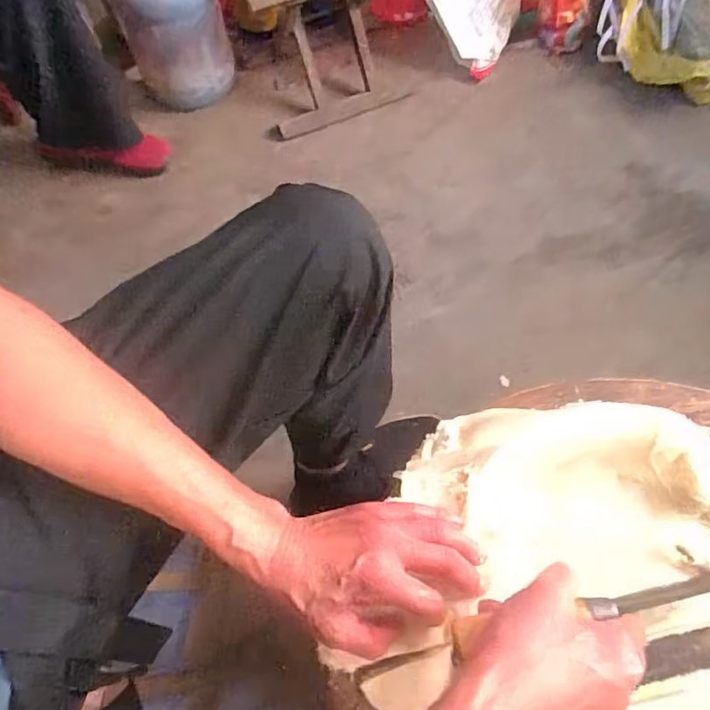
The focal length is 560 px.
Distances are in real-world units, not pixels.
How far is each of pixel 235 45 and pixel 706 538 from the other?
105.3cm

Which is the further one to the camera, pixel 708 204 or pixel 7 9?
pixel 708 204

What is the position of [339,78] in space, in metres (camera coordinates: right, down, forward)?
(-0.027, -0.496, 0.995)

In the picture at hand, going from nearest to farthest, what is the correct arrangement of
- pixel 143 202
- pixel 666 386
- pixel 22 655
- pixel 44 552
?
pixel 22 655
pixel 44 552
pixel 666 386
pixel 143 202

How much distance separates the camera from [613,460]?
1.384ft

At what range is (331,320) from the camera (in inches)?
14.98

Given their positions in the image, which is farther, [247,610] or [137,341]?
[247,610]

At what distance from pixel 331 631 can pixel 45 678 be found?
173 mm

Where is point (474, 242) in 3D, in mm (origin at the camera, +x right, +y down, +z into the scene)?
(201, -190, 928)

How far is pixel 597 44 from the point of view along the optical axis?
3.245 ft

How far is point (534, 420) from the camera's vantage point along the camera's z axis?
431 millimetres

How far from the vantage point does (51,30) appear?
30.82 inches

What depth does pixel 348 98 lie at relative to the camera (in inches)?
39.66

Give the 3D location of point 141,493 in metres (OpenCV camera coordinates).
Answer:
(-0.135, 0.087, 0.355)

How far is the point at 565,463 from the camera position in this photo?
428 mm

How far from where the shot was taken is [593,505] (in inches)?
16.75

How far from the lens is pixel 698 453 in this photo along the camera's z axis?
41.6cm

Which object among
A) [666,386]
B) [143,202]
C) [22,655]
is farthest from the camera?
[143,202]

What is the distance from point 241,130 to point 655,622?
3.150 feet

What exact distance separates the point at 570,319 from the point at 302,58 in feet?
2.122

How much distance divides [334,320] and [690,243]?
0.761 metres

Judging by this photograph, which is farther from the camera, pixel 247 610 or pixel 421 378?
pixel 421 378

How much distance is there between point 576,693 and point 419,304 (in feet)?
2.108
